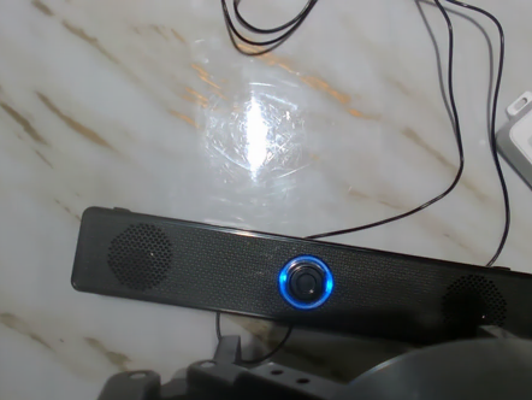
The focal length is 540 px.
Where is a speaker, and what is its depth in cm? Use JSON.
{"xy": [331, 287], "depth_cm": 36.9}
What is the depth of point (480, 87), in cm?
42.4
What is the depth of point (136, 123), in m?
0.427
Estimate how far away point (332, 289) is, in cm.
37.0
